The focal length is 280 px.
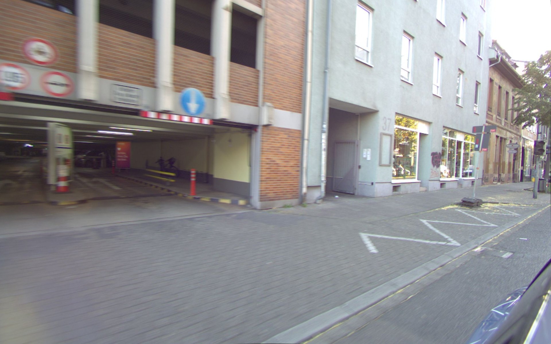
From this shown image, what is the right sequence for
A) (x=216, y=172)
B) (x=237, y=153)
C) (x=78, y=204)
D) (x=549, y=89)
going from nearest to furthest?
(x=78, y=204) → (x=237, y=153) → (x=216, y=172) → (x=549, y=89)

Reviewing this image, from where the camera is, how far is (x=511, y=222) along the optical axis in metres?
7.93

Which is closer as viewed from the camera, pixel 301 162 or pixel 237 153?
pixel 301 162

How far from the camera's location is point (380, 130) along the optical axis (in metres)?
10.8

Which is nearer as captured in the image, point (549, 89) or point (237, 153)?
point (237, 153)

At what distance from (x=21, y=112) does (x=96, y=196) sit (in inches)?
108

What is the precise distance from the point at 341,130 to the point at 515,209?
6.81 metres

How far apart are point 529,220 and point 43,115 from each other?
14.1m

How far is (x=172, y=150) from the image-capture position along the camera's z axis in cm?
1617

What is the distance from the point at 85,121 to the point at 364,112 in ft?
32.6

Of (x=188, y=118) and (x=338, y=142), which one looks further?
(x=338, y=142)

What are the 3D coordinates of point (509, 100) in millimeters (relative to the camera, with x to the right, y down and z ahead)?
(20272, -5620, 24338)

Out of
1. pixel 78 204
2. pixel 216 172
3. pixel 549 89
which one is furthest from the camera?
pixel 549 89

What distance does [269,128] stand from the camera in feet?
24.6

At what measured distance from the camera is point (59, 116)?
788 centimetres

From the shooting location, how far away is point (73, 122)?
30.2 feet

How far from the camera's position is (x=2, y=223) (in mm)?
4962

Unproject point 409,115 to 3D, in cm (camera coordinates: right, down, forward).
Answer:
(605, -224, 1253)

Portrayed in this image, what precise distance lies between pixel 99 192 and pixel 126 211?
385 centimetres

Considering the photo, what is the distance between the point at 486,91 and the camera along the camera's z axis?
19.1 m

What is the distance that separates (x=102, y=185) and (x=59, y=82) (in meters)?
7.19

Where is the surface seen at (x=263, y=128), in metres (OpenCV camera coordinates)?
(-0.23, -1.01, 7.41)

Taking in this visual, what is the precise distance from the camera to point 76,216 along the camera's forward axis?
18.5 feet
